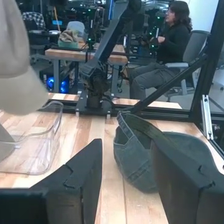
> would 0.2 m of forward travel leave the gripper short of the bin at pixel (x=2, y=149)
yes
> I need to center on the bin at pixel (x=2, y=149). Shift left or right? Use a full sentence.
To center on the bin at pixel (x=2, y=149), the arm must translate left.
> What is the up/down distance the TCP must travel in the tool frame to align with the bin at pixel (x=2, y=149), in metres? Use a full sentence.
Seen from the wrist camera, the bin at pixel (x=2, y=149) sits off the gripper axis vertically, at 0.150 m down.
